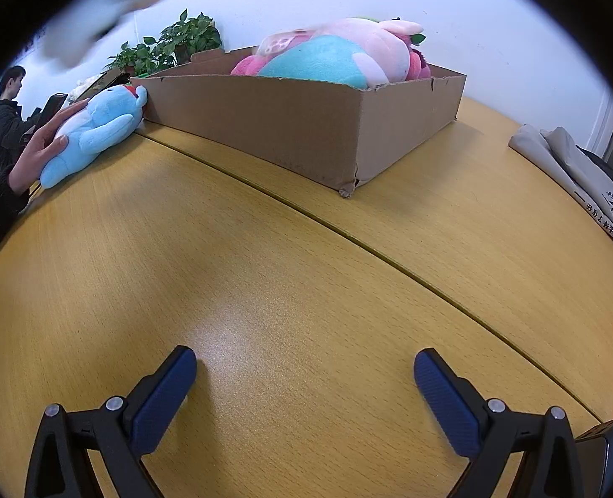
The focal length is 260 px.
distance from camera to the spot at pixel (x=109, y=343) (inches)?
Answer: 4.5 inches
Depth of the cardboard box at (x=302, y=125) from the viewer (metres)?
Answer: 0.178 metres
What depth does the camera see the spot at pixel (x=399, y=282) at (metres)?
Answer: 0.151 metres
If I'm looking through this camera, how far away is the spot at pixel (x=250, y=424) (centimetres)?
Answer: 9.6 centimetres
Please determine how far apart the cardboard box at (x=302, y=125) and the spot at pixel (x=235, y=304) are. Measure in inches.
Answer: 5.3 inches
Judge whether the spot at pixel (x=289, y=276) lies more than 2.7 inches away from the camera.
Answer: Yes
